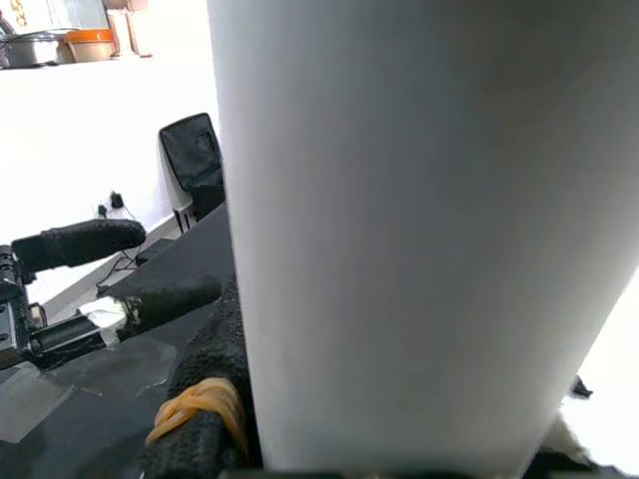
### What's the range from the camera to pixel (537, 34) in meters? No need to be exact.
0.04

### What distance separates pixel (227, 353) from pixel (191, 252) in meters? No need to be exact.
0.39

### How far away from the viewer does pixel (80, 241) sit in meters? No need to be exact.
0.27

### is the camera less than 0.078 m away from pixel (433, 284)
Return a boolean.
true

